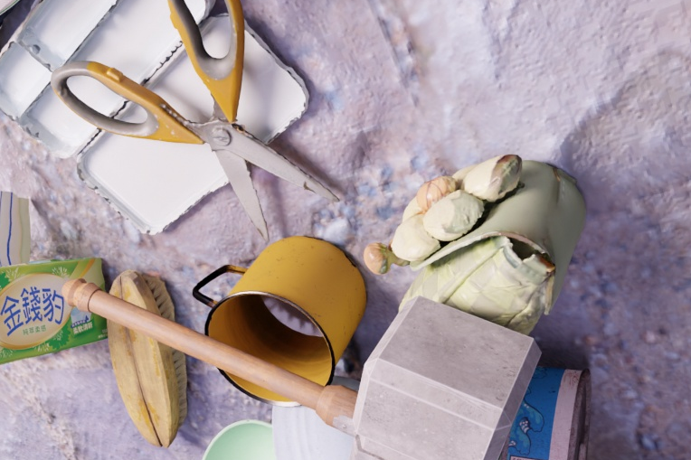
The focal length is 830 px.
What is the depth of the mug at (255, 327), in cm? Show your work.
Edge pixels: (204, 333), (355, 263)
Physical size across the line of sight ~ 12.7 cm
Size in pixels = sqrt((355 - 204)**2 + (333 - 263)**2) = 166 px
Depth = focal length * physical size / size in pixels = 830 * 12.7 / 166 = 63.5 cm
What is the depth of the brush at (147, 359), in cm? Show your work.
Edge pixels: (126, 270), (167, 447)
Physical size across the line of sight ~ 16.6 cm
Size in pixels = sqrt((167 - 126)**2 + (447 - 270)**2) = 182 px
Depth = focal length * physical size / size in pixels = 830 * 16.6 / 182 = 75.7 cm
